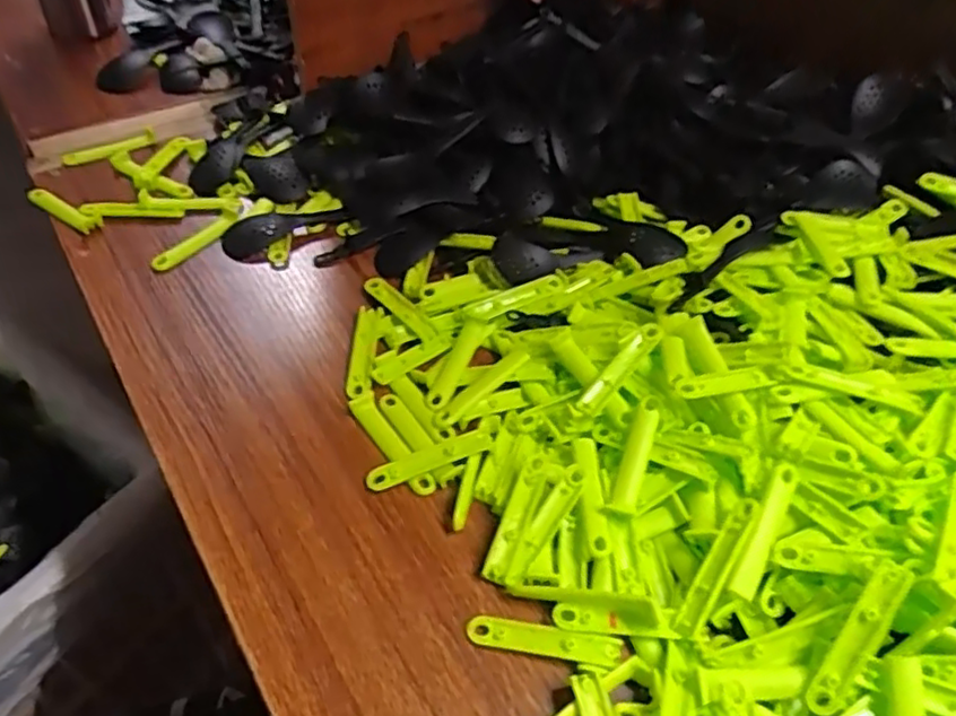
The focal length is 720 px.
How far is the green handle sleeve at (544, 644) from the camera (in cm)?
36.2
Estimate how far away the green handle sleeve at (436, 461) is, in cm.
42.4
